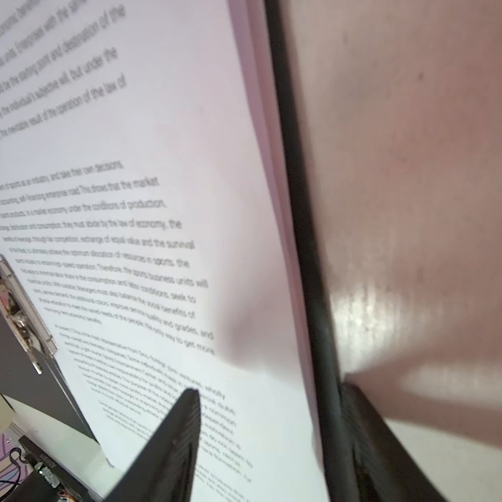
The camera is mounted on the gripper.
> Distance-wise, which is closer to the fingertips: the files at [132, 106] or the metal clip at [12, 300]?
the files
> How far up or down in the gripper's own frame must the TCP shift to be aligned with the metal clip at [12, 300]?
3.7 cm down
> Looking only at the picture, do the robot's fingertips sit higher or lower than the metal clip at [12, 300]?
lower
